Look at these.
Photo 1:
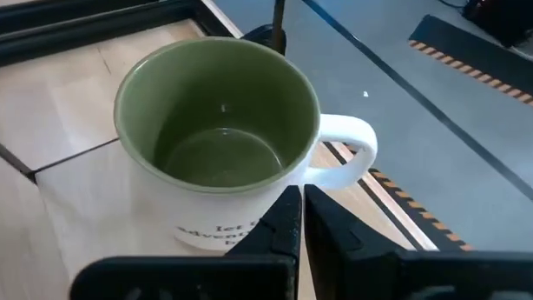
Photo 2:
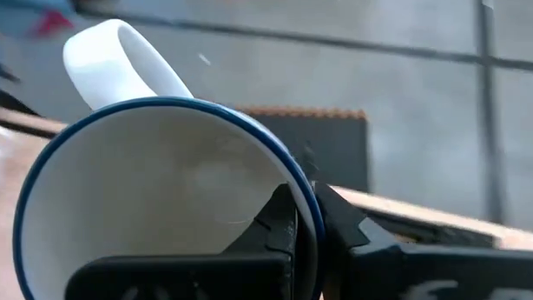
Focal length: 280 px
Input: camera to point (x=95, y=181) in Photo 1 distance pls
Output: 20 cm from the camera.
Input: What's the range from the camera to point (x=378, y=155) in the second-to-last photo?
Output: 135 cm.
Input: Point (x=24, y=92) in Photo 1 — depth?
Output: About 29 cm.
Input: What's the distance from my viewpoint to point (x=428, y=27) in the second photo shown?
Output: Approximately 172 cm.
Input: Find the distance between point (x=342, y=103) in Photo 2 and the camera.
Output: The depth is 150 cm.
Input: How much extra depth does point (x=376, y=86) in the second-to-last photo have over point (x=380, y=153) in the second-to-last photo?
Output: Something like 27 cm.
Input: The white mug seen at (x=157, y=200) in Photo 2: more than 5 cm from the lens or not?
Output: yes
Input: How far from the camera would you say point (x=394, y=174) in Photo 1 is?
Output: The camera is 130 cm from point (x=394, y=174) in Photo 1.
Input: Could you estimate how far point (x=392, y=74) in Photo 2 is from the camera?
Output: 156 cm or so.
